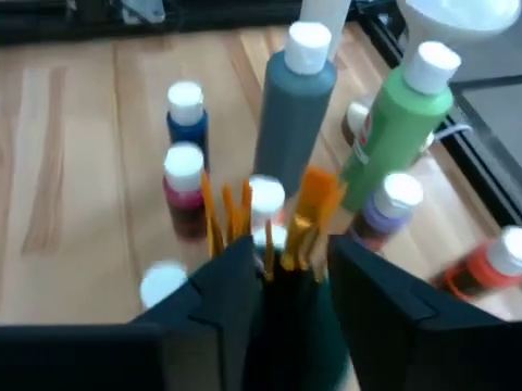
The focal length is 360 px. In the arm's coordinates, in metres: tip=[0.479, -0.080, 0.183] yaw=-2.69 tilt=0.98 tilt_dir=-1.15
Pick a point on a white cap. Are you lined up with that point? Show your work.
White cap: pixel (308, 41)
Spot straight below the gripper: (280, 313)
Gap right in the image ≈ 0.017 m
Gap up in the image ≈ 0.153 m
Image right, in the arm's axes = (cos(yaw), sin(yaw)) = (cos(-2.69), sin(-2.69)) = (-0.900, -0.436)
Image up, in the arm's axes = (-sin(yaw), cos(yaw)) = (0.436, -0.900)
Move = gap right × image right + gap up × image up = 0.017 × (-0.900, -0.436) + 0.153 × (0.436, -0.900) = (0.051, -0.145) m
Goal = tip + move = (0.479, -0.080) + (0.051, -0.145) = (0.530, -0.225) m
Length of the move = √(0.051² + (-0.145)²) = 0.154 m
Lined up (within 0.02 m)? 0.154 ≥ 0.02, so no
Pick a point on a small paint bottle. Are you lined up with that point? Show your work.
Small paint bottle: pixel (383, 216)
Spot straight below the gripper: (280, 313)
Gap right in the image ≈ 0.079 m
Gap up in the image ≈ 0.084 m
Image right, in the arm's axes = (cos(yaw), sin(yaw)) = (cos(-2.69), sin(-2.69)) = (-0.900, -0.436)
Image up, in the arm's axes = (-sin(yaw), cos(yaw)) = (0.436, -0.900)
Move = gap right × image right + gap up × image up = 0.079 × (-0.900, -0.436) + 0.084 × (0.436, -0.900) = (-0.034, -0.110) m
Goal = tip + move = (0.479, -0.080) + (-0.034, -0.110) = (0.445, -0.190) m
Length of the move = √((-0.034)² + (-0.110)²) = 0.115 m
Lined up (within 0.02 m)? 0.115 ≥ 0.02, so no
